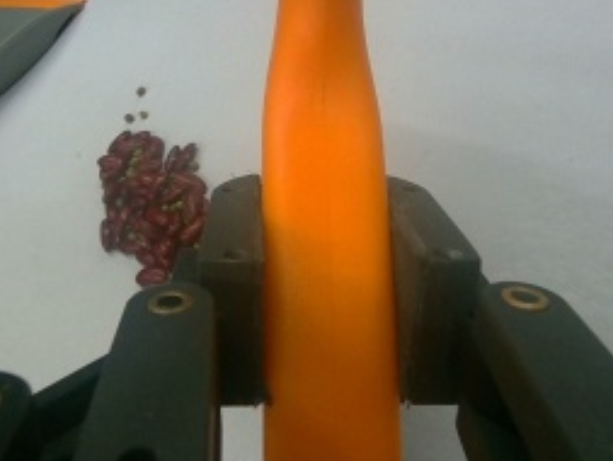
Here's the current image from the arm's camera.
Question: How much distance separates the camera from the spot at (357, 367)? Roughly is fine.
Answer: 8 centimetres

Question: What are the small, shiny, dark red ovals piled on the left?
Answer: They look like dried red beans, probably kidney beans.

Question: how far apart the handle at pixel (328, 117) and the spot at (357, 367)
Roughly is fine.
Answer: 4 centimetres

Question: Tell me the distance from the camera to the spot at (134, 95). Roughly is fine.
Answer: 29 centimetres

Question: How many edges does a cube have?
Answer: Twelve edges

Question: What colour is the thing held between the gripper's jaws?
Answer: It is bright orange.

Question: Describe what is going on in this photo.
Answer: A dark two-fingered gripper is holding a smooth orange shaft that looks like a handle. Behind it on a pale surface is a pile of dark red beans with a few small round bits nearby. Part of an orange and grey object shows in the top left corner.

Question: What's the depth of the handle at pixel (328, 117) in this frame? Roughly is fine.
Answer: 8 centimetres

